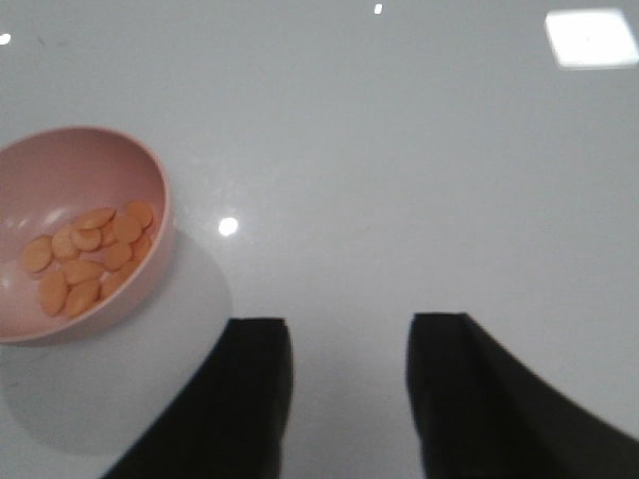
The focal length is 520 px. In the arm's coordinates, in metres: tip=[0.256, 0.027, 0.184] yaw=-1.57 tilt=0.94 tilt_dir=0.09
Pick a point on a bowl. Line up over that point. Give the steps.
Bowl: at (59, 173)
Spot straight below the gripper: (393, 464)
Offset right in the picture: about -0.195 m
Offset up in the picture: about 0.165 m
Picture right, in the arm's axes = (cos(yaw), sin(yaw)) = (cos(-1.57), sin(-1.57)) = (0.001, -1.000)
Picture up, in the arm's axes = (-sin(yaw), cos(yaw)) = (1.000, 0.001)
Move = offset right * picture right + offset up * picture up = -0.195 * (0.001, -1.000) + 0.165 * (1.000, 0.001) = (0.165, 0.195) m
New position = tip + move = (0.256, 0.027) + (0.165, 0.195) = (0.421, 0.222) m
Length of the move = sqrt(0.165^2 + 0.195^2) = 0.255 m
Already lined up (within 0.02 m)? 0.255 >= 0.02, so no
